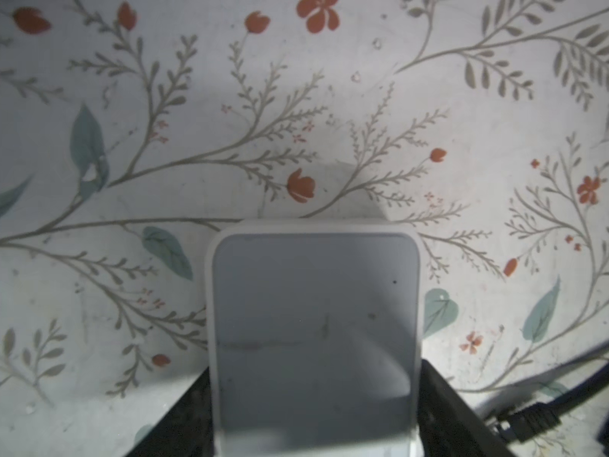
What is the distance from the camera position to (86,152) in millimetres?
92

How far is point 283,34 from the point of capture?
0.305ft

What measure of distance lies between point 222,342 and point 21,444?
3.73 inches

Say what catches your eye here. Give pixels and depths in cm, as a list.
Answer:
- switch [315, 316]: 7.8 cm

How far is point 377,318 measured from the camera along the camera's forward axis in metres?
0.079

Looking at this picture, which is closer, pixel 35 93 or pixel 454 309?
pixel 35 93

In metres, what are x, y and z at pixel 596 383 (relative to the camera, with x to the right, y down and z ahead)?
(0.143, 0.070, 0.117)

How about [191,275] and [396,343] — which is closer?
[396,343]

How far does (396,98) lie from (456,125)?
0.028 meters

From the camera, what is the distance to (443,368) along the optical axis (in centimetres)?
11.7

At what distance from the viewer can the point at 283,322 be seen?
7.8 cm

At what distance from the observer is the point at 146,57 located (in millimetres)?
90

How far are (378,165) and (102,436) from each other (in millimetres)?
148

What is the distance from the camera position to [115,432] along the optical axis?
4.14 inches

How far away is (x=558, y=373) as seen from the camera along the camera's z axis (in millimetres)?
125

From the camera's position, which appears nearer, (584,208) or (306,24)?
(306,24)

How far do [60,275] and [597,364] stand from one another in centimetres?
24.9

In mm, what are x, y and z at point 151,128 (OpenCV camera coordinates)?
(-53, -33, 93)
